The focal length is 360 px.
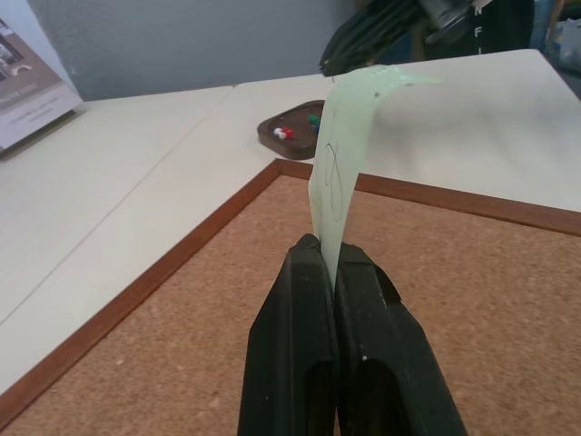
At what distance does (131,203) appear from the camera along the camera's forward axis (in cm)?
31.9

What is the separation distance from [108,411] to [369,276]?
0.14m

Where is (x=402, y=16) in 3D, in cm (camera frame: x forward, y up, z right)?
(22.8, 13.1, 7.2)

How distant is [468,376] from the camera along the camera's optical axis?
0.447ft

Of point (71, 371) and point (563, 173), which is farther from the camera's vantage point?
point (563, 173)

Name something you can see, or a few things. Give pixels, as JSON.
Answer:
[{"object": "green note", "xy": [344, 154]}]

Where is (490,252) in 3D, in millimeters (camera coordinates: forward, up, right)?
(181, -17, 102)

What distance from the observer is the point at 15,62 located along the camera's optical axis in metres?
0.52

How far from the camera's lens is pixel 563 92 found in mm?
313

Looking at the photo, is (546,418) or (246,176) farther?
(246,176)

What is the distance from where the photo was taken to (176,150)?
392mm

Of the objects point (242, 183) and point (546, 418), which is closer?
point (546, 418)

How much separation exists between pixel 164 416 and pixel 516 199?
221 millimetres

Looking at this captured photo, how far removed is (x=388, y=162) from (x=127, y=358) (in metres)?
0.22

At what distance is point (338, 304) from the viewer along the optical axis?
0.221 feet

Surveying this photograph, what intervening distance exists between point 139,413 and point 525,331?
0.16 meters

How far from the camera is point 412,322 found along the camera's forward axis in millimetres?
65

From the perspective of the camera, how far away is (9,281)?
0.26 m
